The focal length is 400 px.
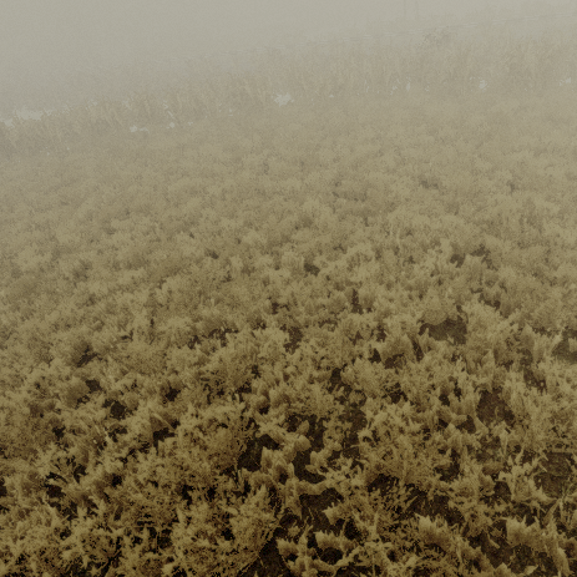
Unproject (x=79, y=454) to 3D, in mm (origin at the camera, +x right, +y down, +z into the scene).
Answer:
(-2503, 1995, 5270)

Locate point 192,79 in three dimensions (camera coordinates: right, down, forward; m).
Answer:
(-5.95, -13.26, 25.26)

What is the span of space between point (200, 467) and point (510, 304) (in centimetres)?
468

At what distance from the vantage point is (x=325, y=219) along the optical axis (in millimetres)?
7805

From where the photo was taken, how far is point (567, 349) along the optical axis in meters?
5.08

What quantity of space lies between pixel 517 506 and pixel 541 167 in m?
7.78

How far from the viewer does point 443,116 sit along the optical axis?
12.5 metres

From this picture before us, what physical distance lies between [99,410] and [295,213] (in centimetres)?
536

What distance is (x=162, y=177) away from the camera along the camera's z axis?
12.8 metres

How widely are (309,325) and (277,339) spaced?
2.33 ft

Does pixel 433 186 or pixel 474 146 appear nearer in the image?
pixel 433 186

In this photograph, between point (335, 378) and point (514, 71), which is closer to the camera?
point (335, 378)

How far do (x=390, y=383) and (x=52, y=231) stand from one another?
32.2 feet

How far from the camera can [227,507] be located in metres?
4.16

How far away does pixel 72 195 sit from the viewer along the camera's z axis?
12446 millimetres

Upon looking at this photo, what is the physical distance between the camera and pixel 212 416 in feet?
17.2

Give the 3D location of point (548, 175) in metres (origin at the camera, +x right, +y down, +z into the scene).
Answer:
(5.77, -2.51, 8.14)

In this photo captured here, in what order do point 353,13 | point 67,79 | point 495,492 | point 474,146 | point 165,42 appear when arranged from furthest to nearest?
point 353,13, point 165,42, point 67,79, point 474,146, point 495,492

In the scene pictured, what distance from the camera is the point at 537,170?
820 centimetres

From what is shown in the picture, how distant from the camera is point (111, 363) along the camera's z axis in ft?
20.8

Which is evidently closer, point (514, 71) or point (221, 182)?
point (221, 182)

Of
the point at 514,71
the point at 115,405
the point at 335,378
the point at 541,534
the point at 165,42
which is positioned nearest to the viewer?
the point at 541,534
